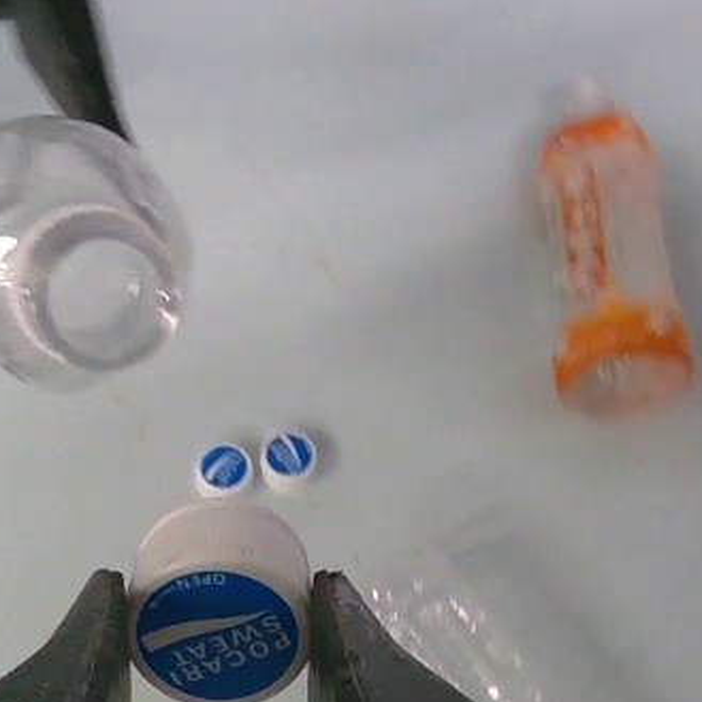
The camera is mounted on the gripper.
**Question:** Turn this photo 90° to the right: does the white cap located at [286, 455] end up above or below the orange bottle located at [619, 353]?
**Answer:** Above.

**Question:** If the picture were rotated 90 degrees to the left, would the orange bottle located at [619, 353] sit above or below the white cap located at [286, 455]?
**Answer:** Above.

